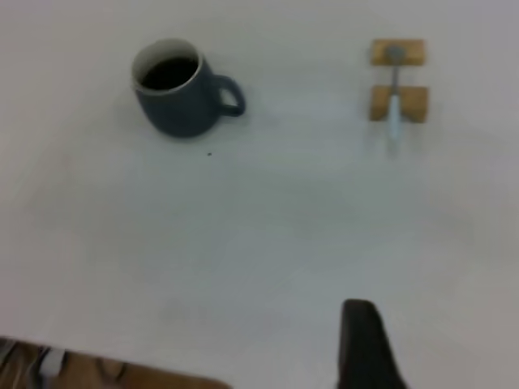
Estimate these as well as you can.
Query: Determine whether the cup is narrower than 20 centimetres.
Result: Yes.
